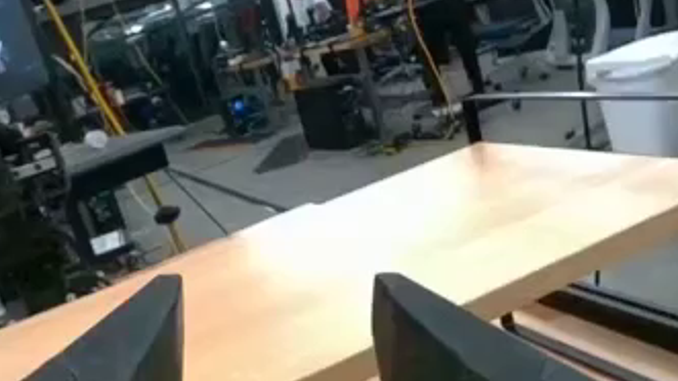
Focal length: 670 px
Between the point at <582, 160> and the point at <236, 15>, the greater distance from the camera belongs to the point at <236, 15>.
The depth of the point at <361, 175> is 4.203 meters.
From the lens, the point at <197, 105> is about 5.022 meters away.
